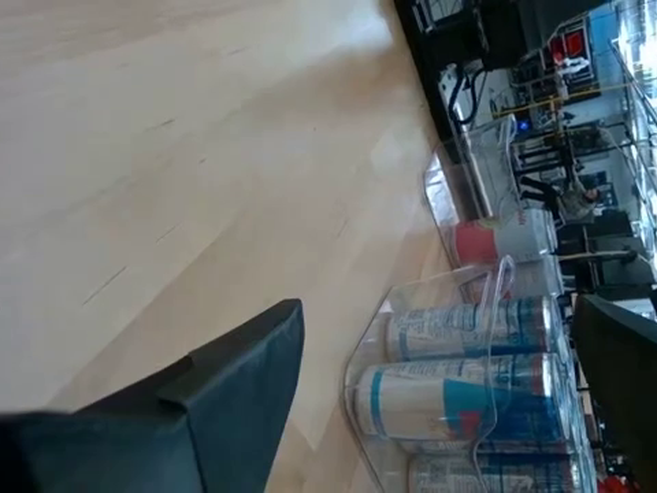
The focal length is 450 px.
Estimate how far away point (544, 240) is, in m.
0.584
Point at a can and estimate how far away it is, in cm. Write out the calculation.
Pixel: (435, 333)
Opposite edges: (387, 335), (560, 323)
Apparent span = √((560 − 387)² + (335 − 323)²) = 173 px
Real span ≈ 13.4 cm
Distance from the camera = focal length × real span ÷ apparent span = 450 × 13.4 ÷ 173 = 34.9 cm
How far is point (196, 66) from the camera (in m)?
0.234
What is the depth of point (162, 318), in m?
0.191
